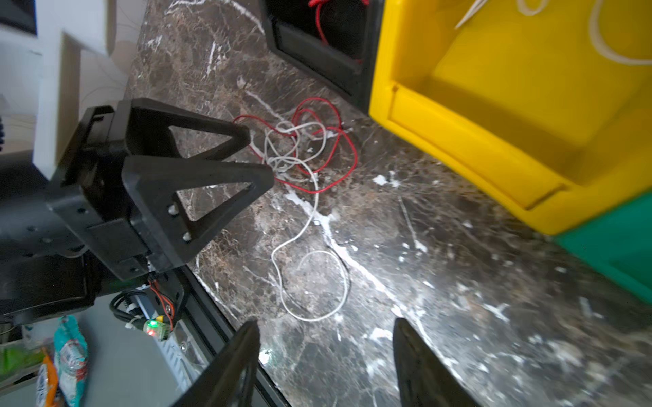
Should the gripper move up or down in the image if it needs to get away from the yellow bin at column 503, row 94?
down
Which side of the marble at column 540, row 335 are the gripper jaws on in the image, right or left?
left
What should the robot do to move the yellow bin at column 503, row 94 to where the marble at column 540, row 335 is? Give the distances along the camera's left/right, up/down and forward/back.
right by 0.015m / down by 0.139m / back by 0.009m
